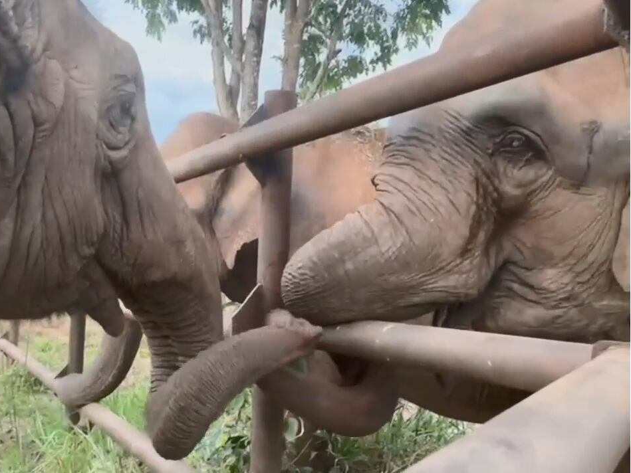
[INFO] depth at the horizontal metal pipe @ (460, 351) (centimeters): 435.9
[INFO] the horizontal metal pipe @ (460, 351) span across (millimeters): 141
